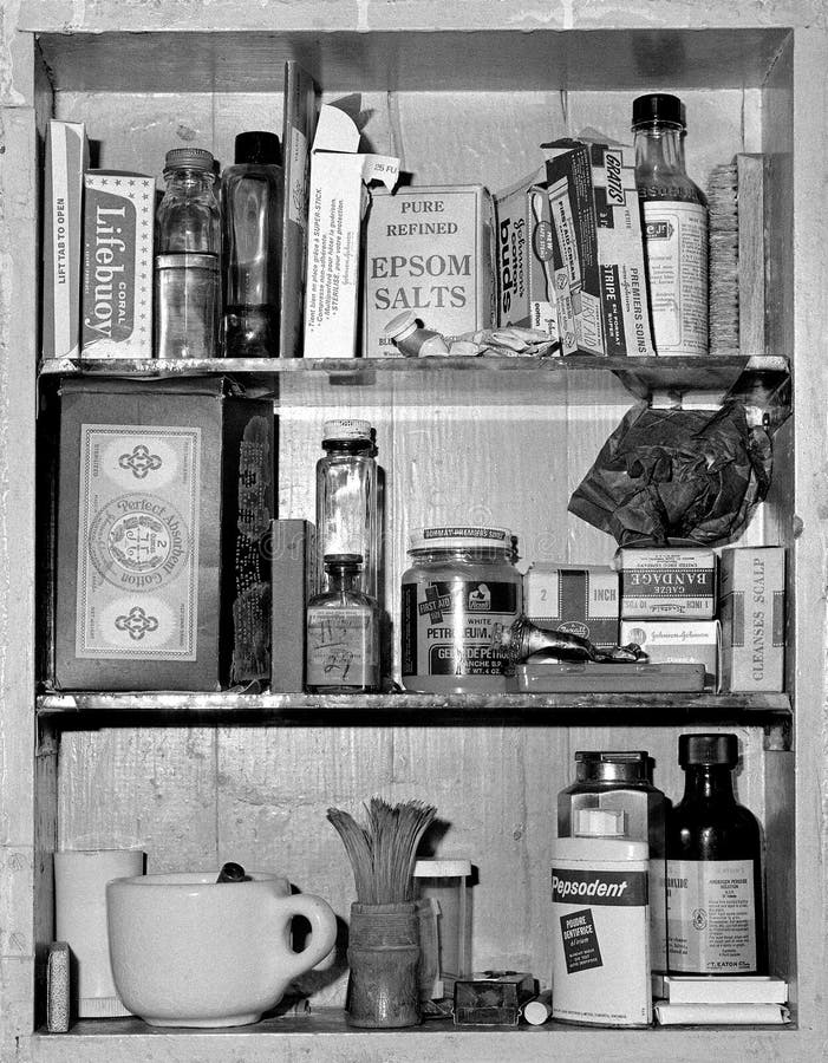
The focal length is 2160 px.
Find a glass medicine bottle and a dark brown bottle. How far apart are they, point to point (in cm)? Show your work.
Glass medicine bottle: at (670, 227), depth ≈ 117.8 cm
Dark brown bottle: at (714, 867), depth ≈ 114.4 cm
Offset in the image plane ≈ 34.4 cm
Depth offset = 117.8 - 114.4 = 3.4 cm
Total distance = sqrt(offset in the image plane^2 + depth offset^2) = sqrt(34.4^2 + 3.4^2) = 34.6 cm
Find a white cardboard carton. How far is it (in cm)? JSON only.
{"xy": [337, 232], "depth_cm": 116.5}
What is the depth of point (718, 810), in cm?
116.3
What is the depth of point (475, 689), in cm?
114.0
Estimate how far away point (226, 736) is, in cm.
123.2
